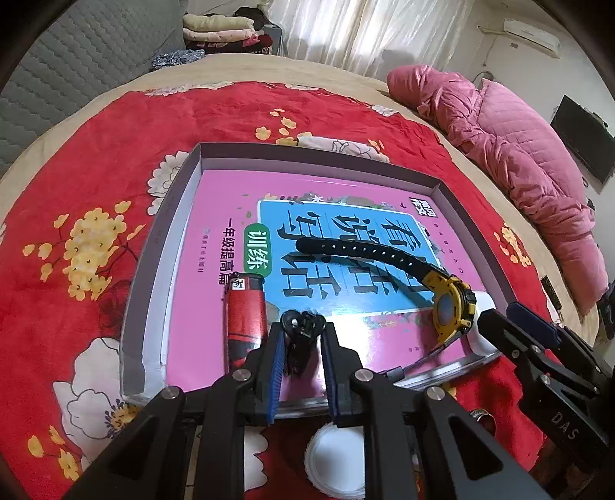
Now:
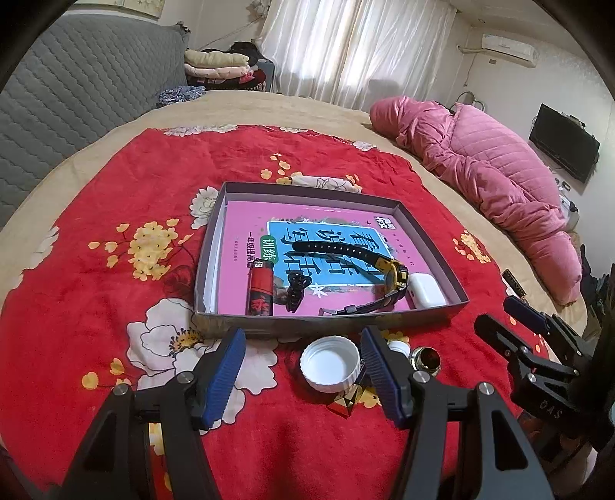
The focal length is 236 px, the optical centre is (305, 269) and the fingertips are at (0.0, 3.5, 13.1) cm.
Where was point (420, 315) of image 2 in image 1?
[479, 363]
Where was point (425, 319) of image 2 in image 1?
[481, 365]
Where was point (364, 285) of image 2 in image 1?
[405, 313]
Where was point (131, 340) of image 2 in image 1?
[61, 408]
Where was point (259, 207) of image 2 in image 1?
[247, 179]
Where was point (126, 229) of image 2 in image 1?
[63, 223]
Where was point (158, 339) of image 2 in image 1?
[90, 411]
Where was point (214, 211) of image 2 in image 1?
[172, 188]
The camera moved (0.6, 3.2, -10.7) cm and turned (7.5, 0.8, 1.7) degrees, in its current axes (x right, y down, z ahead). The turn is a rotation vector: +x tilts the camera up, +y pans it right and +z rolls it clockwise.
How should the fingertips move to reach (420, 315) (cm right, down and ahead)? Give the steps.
In image 1: (479, 363)
Lens distortion: too large to triangulate
Depth ≈ 22.3 cm
Right of the camera ≈ 12.1 cm
Down from the camera ≈ 4.8 cm
From the fingertips = (right, down, depth) - fingertips = (12.1, 4.8, 22.3) - (0.0, 3.5, 13.1) = (12.1, 1.3, 9.2) cm
Between the fingers? no
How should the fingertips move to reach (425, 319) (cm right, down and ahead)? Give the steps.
In image 1: (481, 365)
Lens distortion: too large to triangulate
Depth ≈ 23.6 cm
Right of the camera ≈ 13.5 cm
Down from the camera ≈ 5.6 cm
From the fingertips = (right, down, depth) - fingertips = (13.5, 5.6, 23.6) - (0.0, 3.5, 13.1) = (13.5, 2.1, 10.5) cm
Between the fingers? no
